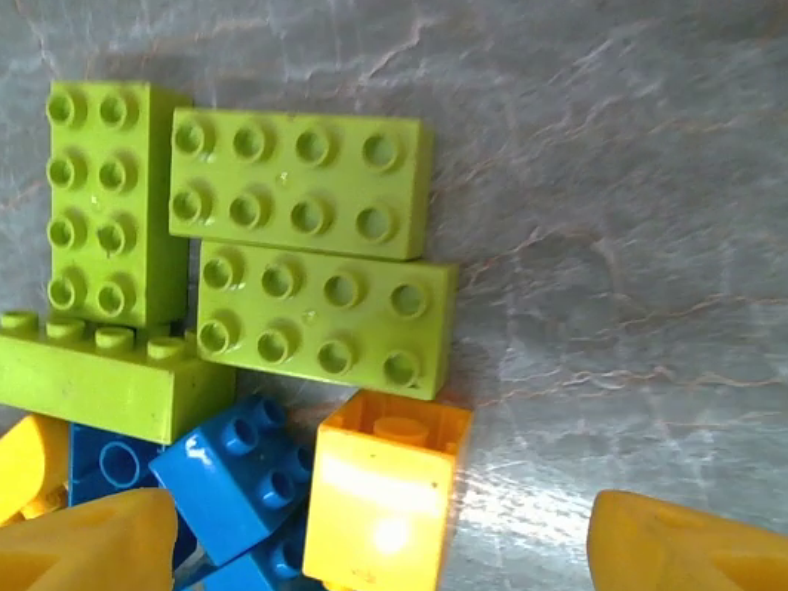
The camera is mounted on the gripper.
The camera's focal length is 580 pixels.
- Moving the blue brick near (x=236, y=476) which way, right or left, would make it more off-centre in the picture?
= left
- Rotating the picture 90 degrees counterclockwise, which would sit farther right, the long lime green brick near (x=308, y=182) or the blue brick near (x=236, y=476)?
= the blue brick
